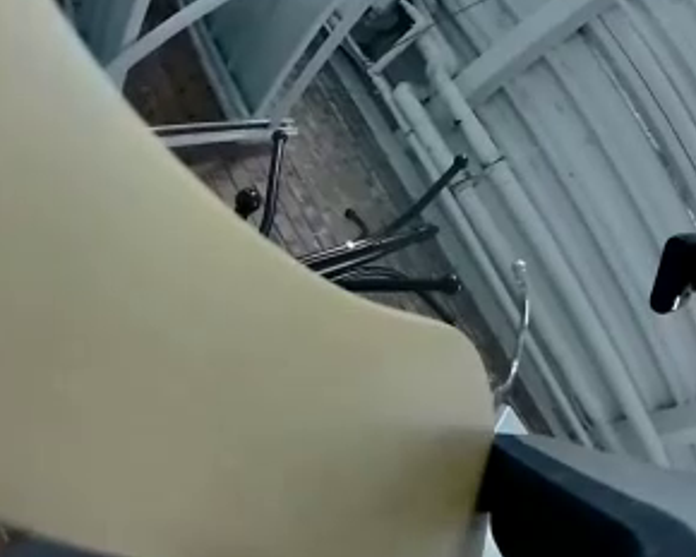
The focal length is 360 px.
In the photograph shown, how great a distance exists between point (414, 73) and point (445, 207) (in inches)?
27.85

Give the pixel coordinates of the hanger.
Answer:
[30,214]

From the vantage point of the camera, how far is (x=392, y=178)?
61.31 inches

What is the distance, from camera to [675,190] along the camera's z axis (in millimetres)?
1091

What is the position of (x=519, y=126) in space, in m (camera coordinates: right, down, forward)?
(0.783, -0.727, 1.478)

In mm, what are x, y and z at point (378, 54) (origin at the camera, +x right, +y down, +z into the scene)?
(113, -1187, 1726)

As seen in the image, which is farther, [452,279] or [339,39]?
[339,39]

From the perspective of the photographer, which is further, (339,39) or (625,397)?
(625,397)

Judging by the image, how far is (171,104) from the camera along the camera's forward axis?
1042 mm

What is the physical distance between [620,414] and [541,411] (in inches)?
15.84

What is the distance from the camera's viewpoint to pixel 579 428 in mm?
1333

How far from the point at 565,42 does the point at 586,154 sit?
0.529 m

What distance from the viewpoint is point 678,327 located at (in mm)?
1241

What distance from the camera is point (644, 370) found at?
140.6cm

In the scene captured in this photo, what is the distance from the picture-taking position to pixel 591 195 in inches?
53.28

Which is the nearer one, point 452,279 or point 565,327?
point 452,279

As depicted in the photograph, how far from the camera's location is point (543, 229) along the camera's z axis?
1222 millimetres

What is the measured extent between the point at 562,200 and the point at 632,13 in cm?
86.1
